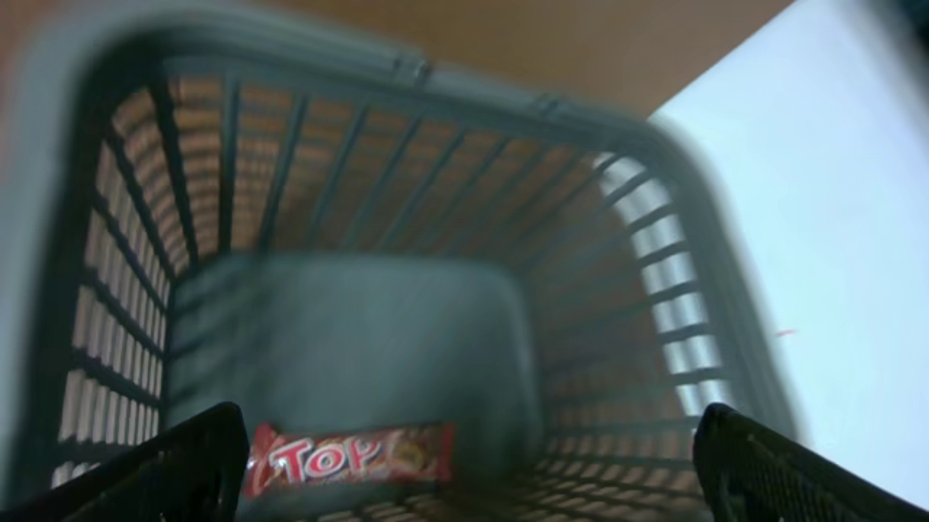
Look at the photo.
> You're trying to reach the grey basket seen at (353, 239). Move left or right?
Left, I think.
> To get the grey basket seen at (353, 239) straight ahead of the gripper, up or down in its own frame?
Move down.
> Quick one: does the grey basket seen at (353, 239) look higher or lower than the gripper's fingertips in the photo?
The grey basket seen at (353, 239) is higher in the photo.
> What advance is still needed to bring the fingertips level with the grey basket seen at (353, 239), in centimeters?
Roughly 33.8 cm.
